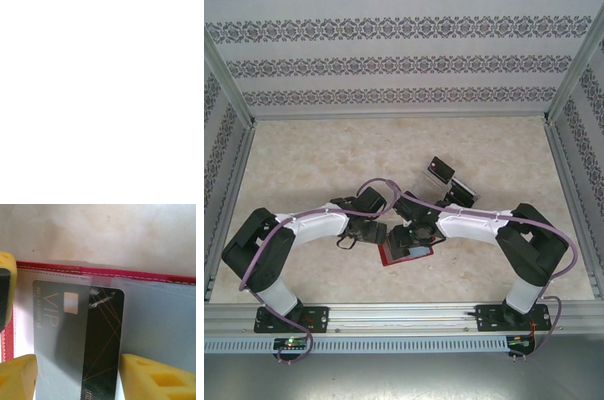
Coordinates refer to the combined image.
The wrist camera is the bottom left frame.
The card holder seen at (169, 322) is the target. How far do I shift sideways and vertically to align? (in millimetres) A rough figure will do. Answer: 46 mm right, 24 mm up
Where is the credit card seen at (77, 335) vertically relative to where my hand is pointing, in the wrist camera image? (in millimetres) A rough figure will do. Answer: 7 mm up
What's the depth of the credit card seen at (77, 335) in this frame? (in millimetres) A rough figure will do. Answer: around 104 mm
